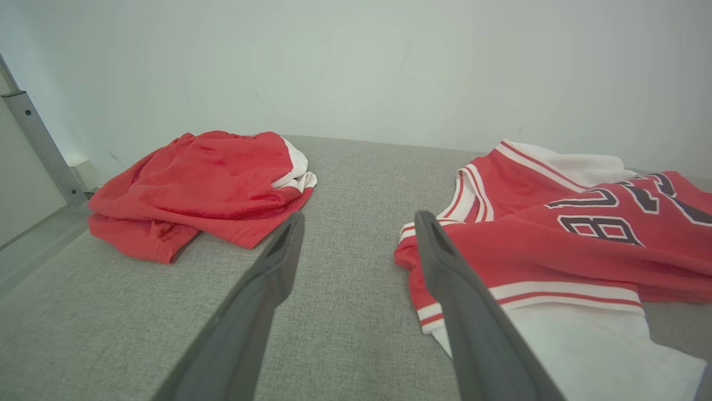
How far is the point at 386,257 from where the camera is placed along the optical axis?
0.764 feet

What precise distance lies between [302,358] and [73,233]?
3.197 feet

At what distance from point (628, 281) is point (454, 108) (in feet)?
1.57

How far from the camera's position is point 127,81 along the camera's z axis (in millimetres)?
622

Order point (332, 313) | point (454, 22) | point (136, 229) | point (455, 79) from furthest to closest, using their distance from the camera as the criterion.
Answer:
point (455, 79) → point (454, 22) → point (136, 229) → point (332, 313)

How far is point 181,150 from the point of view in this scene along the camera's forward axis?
1.190 feet

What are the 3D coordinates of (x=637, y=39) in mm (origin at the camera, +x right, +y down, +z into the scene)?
(531, -329, 470)

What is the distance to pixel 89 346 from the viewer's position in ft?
0.57

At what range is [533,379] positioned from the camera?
0.172ft

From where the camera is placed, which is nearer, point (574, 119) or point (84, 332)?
point (84, 332)

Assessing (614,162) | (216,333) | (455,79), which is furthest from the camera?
(455,79)

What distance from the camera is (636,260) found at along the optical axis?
0.625ft

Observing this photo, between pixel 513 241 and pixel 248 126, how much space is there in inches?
25.06

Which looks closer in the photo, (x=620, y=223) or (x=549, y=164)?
(x=620, y=223)

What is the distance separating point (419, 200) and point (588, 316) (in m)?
0.17

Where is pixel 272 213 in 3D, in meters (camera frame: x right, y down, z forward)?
(-0.083, 0.000, 0.265)

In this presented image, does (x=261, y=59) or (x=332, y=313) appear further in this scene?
(x=261, y=59)

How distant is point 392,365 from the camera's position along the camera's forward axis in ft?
0.56

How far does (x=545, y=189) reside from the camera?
0.30m

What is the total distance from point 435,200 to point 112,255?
32.3cm

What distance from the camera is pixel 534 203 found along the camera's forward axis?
0.956 ft

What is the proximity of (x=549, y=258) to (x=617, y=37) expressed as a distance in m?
0.58

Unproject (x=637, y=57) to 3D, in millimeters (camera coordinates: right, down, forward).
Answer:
(546, -304, 485)
